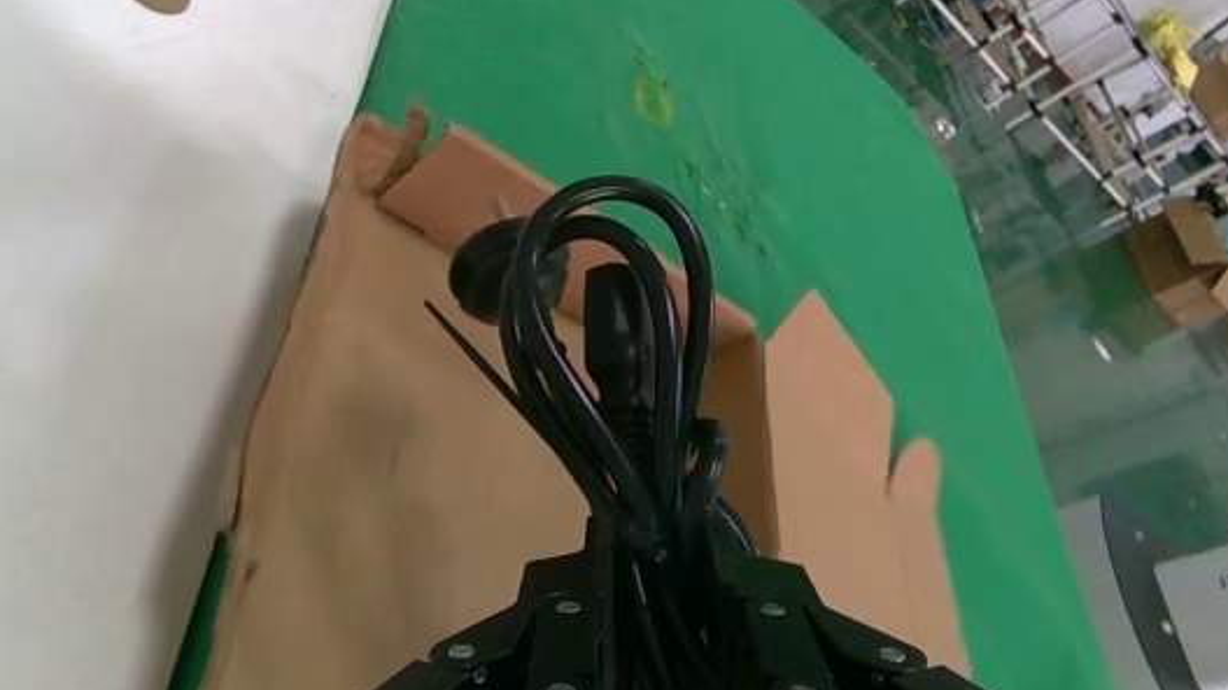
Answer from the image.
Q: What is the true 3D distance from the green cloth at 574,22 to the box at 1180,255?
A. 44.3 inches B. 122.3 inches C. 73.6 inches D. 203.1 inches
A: D
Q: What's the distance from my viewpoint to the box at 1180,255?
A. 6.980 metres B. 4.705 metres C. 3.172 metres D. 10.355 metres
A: B
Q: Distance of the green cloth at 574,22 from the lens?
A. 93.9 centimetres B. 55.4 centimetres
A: B
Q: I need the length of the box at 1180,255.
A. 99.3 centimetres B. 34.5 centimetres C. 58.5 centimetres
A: C
